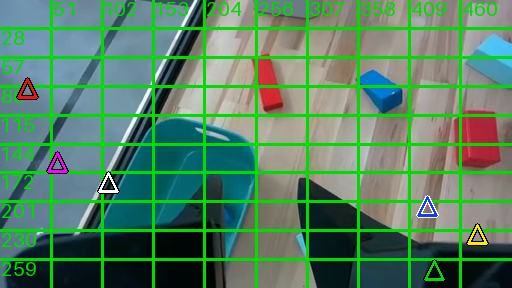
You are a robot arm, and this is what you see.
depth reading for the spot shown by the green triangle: 38 millimetres
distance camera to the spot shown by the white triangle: 385 millimetres
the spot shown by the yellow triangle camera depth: 285 millimetres
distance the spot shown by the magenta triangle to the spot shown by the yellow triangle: 1886 millimetres
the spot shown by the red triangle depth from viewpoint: 1771 millimetres
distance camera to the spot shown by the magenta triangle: 1516 millimetres
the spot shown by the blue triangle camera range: 304 millimetres
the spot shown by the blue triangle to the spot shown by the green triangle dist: 323 millimetres
